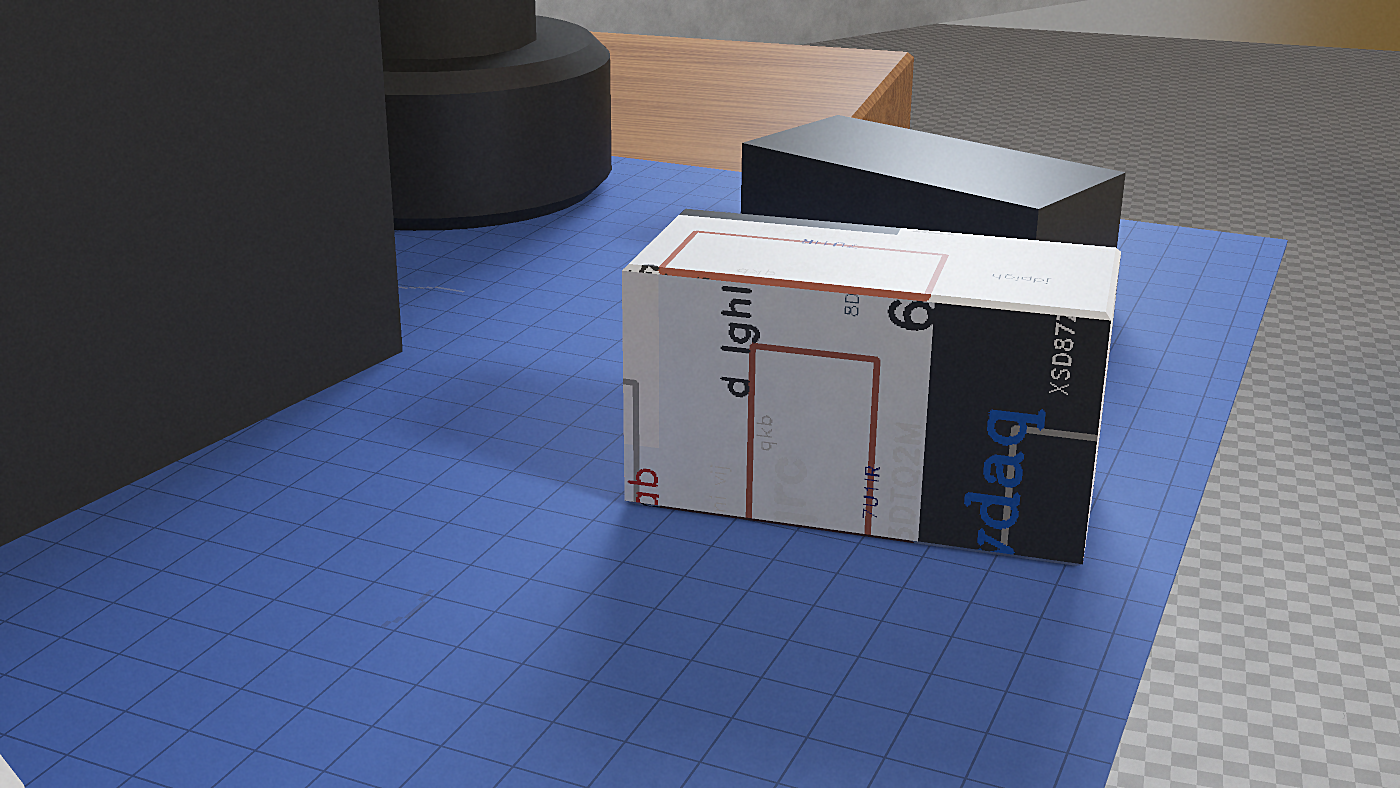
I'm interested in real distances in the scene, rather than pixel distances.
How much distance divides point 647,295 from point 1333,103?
12.795 feet

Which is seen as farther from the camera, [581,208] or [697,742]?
[581,208]

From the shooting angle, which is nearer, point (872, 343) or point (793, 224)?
point (872, 343)

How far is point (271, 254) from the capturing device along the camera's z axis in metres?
0.256

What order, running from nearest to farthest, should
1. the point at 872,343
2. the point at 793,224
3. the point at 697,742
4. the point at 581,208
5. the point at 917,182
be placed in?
1. the point at 697,742
2. the point at 872,343
3. the point at 793,224
4. the point at 917,182
5. the point at 581,208

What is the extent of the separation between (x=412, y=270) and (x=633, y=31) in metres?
3.772

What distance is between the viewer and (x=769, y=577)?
216mm

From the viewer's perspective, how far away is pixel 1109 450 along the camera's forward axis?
254mm

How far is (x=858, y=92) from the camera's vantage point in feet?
1.603

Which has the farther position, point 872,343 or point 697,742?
point 872,343

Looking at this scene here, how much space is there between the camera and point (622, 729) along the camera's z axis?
18.4cm

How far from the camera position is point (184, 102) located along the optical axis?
234 mm

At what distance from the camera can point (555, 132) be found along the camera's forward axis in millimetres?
356

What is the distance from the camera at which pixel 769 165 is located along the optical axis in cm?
32.0

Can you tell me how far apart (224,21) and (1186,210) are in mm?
2905

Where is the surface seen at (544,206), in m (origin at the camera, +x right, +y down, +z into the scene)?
(-0.035, -0.042, 0.361)

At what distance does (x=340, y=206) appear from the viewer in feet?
0.878

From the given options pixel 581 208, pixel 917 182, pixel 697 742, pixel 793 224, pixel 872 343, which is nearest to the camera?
pixel 697 742

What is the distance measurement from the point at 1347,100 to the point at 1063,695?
156.02 inches

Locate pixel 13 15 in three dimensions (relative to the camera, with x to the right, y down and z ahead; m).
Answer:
(-0.088, -0.049, 0.207)

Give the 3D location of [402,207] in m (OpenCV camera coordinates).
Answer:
(-0.064, -0.040, 0.349)

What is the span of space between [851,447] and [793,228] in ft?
0.117

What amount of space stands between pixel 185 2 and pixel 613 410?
0.298 feet
